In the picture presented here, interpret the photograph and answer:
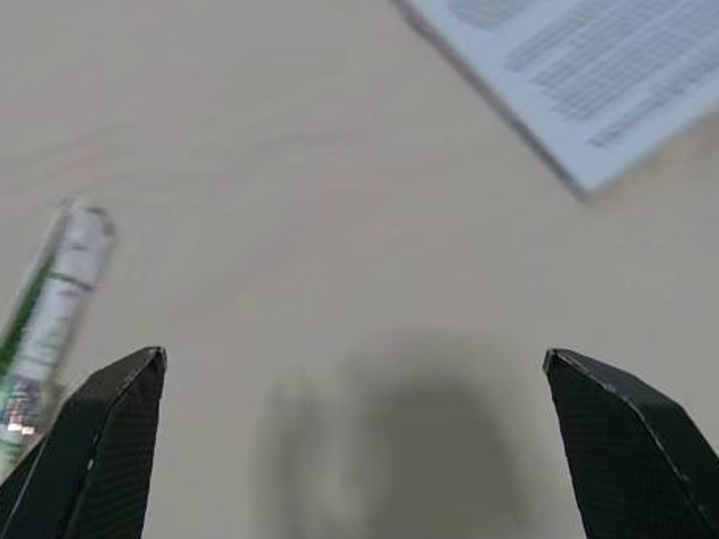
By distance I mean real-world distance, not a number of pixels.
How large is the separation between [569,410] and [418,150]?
223mm

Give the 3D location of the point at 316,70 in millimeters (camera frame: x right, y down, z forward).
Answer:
(-24, -106, 340)

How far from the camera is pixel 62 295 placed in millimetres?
296

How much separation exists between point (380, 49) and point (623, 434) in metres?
0.288

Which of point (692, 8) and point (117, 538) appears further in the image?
point (692, 8)

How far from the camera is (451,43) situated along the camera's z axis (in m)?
0.330

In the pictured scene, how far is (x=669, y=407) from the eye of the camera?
87mm

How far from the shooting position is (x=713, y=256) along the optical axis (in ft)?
0.926

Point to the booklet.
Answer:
(607, 26)

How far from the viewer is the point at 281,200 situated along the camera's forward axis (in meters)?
0.310

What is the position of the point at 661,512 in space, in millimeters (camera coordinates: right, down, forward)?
(36, 29, 79)

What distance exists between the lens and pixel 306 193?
1.019 feet

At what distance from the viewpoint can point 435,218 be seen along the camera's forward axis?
0.982 feet

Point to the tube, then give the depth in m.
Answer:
(32, 341), 0.287 m

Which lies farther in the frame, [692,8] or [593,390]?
[692,8]

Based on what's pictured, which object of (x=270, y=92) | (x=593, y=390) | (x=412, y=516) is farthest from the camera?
(x=270, y=92)

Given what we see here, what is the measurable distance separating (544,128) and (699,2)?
8.9cm

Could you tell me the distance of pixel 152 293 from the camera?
29.4cm

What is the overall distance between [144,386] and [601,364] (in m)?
0.072
